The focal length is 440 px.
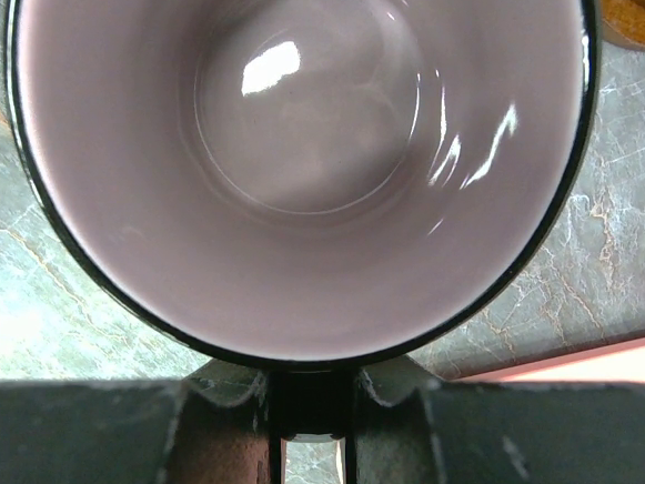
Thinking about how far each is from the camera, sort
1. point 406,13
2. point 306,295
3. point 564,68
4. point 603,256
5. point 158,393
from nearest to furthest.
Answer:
point 158,393
point 564,68
point 306,295
point 406,13
point 603,256

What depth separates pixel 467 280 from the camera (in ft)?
0.27

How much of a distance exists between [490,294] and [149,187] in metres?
0.07

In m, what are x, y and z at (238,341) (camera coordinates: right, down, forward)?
(-0.016, 0.018, 0.080)

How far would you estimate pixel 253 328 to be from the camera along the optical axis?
0.08m

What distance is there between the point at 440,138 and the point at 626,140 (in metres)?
0.10

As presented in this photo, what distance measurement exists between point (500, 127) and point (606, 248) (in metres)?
0.14

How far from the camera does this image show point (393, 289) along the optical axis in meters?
0.09

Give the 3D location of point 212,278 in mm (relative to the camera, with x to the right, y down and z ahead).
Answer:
(-23, 8, 92)

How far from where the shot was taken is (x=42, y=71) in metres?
0.07

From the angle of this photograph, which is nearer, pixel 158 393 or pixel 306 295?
pixel 158 393

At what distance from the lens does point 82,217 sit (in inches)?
2.87

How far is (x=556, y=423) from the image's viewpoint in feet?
0.10

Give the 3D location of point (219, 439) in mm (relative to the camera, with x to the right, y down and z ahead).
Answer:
(-8, 14, 31)

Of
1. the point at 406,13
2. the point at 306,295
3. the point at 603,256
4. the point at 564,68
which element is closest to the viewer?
the point at 564,68

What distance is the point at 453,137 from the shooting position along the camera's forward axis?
0.12 metres

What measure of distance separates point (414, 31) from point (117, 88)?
8.6cm

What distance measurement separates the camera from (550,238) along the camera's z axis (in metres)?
0.19

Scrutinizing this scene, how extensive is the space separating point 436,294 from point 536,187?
27 mm

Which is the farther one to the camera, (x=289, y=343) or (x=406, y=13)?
(x=406, y=13)

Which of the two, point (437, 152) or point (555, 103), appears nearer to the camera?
point (555, 103)

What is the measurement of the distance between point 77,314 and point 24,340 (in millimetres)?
27

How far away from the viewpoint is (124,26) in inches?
3.38
